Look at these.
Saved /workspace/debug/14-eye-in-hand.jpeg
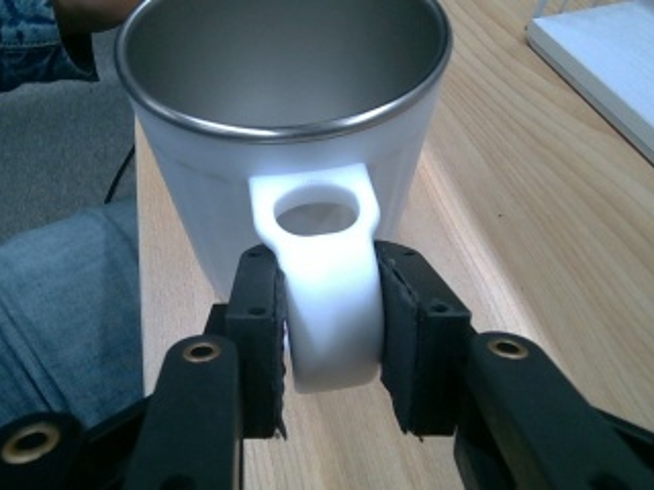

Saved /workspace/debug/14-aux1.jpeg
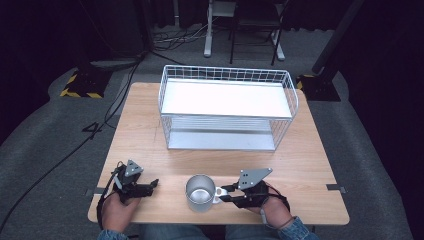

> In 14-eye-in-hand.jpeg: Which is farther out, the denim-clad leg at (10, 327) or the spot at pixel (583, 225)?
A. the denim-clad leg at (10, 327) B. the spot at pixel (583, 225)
A
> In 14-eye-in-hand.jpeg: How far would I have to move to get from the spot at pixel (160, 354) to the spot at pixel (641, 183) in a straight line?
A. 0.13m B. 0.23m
B
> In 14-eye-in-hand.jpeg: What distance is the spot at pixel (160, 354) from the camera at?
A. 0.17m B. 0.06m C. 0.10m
A
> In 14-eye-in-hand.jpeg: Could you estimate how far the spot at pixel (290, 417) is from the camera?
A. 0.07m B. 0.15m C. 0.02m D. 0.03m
B
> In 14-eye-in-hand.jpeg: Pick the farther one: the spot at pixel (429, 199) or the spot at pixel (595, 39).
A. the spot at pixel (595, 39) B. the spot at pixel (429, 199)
A
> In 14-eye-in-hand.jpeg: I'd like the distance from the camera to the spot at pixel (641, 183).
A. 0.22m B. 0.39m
A
